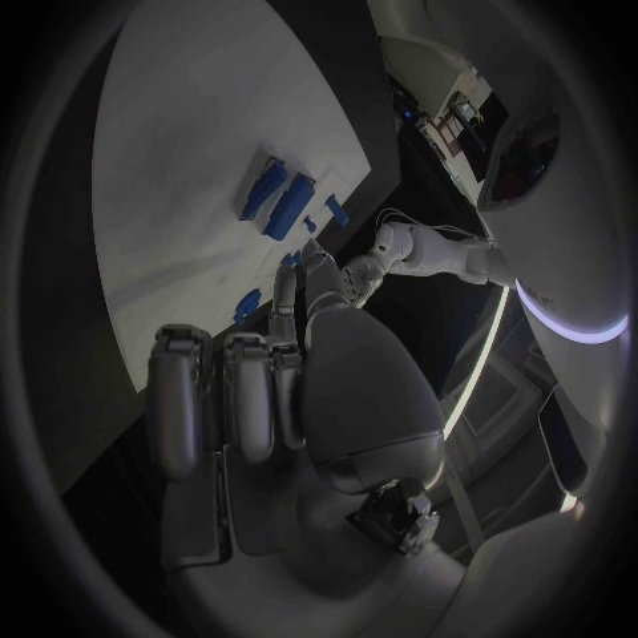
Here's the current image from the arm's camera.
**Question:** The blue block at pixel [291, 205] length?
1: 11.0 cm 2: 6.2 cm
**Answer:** 2

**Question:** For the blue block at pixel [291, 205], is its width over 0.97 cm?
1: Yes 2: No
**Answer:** 1

